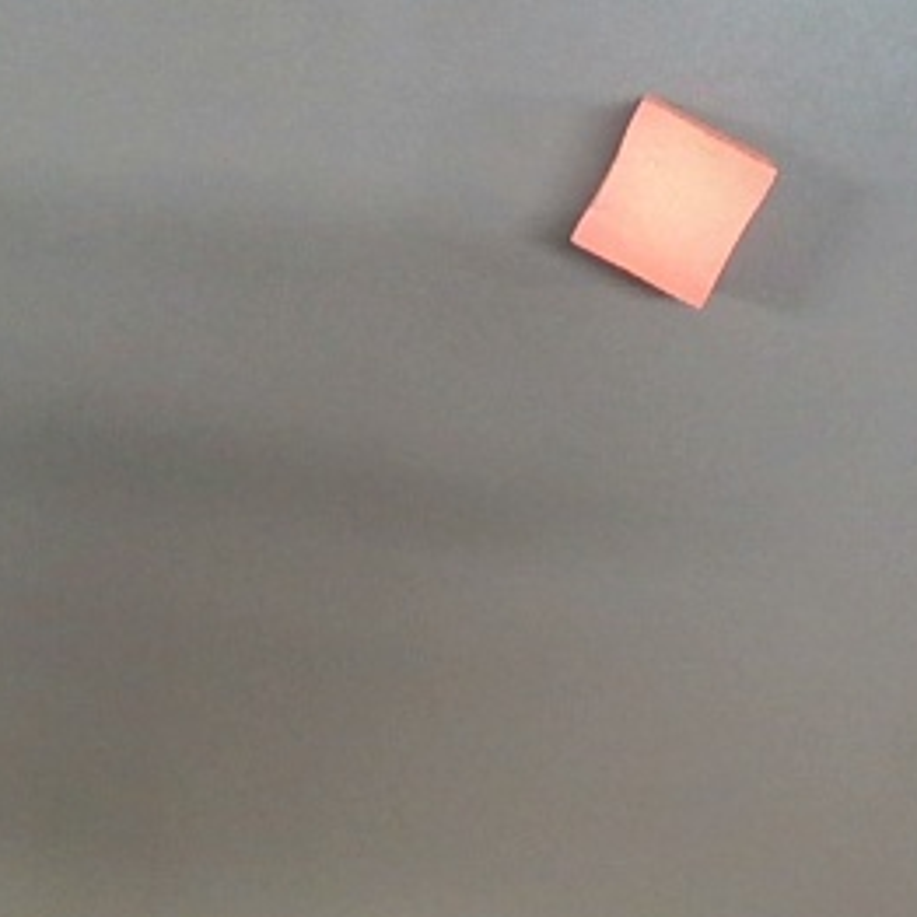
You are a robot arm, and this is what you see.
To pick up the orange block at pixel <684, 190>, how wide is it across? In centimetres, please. I'd put it at 6.0 cm.
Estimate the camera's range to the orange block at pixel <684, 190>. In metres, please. Its depth is about 0.551 m.
